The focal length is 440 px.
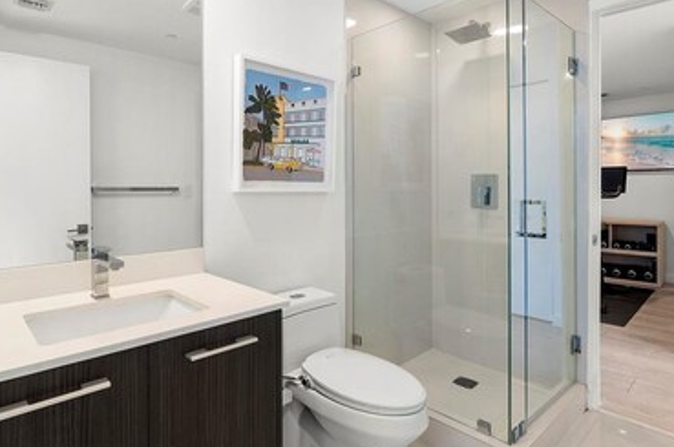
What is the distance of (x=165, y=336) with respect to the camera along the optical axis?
111cm

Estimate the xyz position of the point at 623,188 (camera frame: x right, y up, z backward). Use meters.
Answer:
(3.10, 0.42, -5.09)

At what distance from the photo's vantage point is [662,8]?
2974 millimetres

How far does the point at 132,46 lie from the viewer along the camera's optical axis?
5.08 ft

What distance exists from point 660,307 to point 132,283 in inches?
185

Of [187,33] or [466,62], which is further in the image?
[466,62]

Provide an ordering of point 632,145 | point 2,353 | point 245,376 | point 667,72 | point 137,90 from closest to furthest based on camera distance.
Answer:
1. point 2,353
2. point 245,376
3. point 137,90
4. point 667,72
5. point 632,145

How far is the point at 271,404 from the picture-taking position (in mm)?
1383

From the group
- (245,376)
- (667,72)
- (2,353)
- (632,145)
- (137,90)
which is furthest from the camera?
(632,145)

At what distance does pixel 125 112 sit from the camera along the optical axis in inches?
60.7

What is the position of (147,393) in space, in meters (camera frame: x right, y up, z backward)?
(-0.48, -0.42, -1.09)

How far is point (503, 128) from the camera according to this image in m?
2.15

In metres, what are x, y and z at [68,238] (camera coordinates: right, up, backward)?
(-0.94, -0.05, -1.45)

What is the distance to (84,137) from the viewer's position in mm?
1454

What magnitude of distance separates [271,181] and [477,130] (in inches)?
46.5

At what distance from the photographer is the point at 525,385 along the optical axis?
215 cm

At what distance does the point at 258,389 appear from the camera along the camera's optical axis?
134 cm

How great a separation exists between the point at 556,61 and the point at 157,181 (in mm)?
2096

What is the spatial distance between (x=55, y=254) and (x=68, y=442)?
2.29 feet

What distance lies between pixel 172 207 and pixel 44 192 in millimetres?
446

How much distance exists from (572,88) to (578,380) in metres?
1.58

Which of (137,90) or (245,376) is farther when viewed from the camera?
(137,90)

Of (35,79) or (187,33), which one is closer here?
(35,79)
